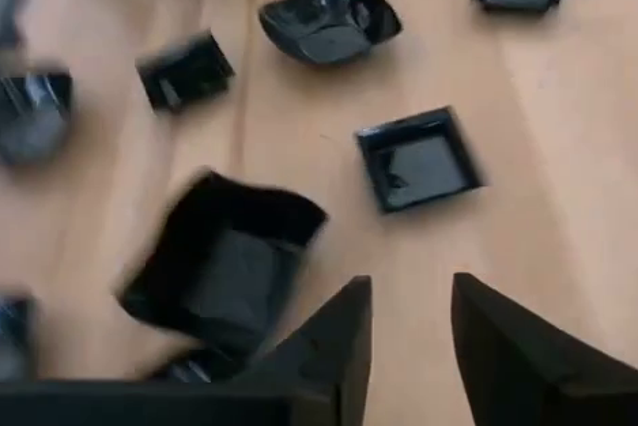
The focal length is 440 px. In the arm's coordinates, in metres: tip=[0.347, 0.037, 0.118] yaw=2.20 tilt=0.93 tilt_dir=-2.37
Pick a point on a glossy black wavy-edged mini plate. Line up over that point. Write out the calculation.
Glossy black wavy-edged mini plate: at (328, 22)
Spot straight below the gripper: (433, 386)
Offset right in the picture ≈ -0.055 m
Offset up in the picture ≈ 0.251 m
Picture right, in the arm's axes = (cos(yaw), sin(yaw)) = (cos(2.20), sin(2.20)) = (-0.589, 0.808)
Picture up, in the arm's axes = (-sin(yaw), cos(yaw)) = (-0.808, -0.589)
Move = offset right × picture right + offset up × picture up = -0.055 × (-0.589, 0.808) + 0.251 × (-0.808, -0.589) = (-0.170, -0.192) m
New position = tip + move = (0.347, 0.037) + (-0.170, -0.192) = (0.177, -0.155) m
Distance to move = √((-0.170)² + (-0.192)²) = 0.256 m
Already lined up (within 0.02 m)? 0.256 ≥ 0.02, so no
